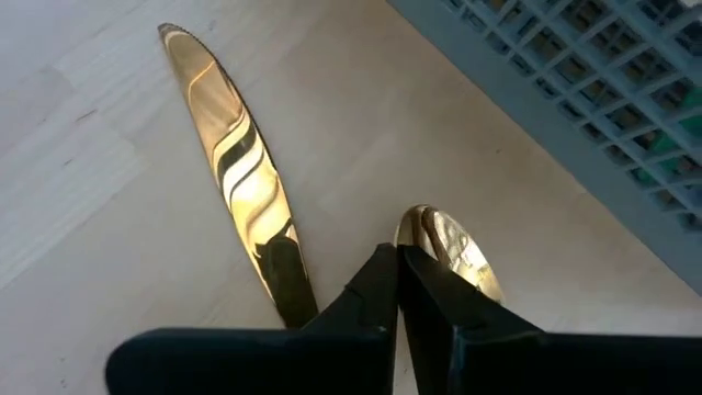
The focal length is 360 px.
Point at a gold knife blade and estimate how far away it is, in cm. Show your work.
Location: (236, 165)
Opposite edges: (217, 181), (271, 159)
Apparent size = sqrt((271 - 217)^2 + (181 - 159)^2) = 58 px
Physical size: about 1.9 cm
Distance = focal length * physical size / apparent size = 360 * 1.9 / 58 = 11.8 cm
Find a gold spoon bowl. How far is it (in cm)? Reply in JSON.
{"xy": [455, 252], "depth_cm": 11.8}
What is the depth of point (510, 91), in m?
0.13
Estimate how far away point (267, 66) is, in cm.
12.6
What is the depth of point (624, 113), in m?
0.11
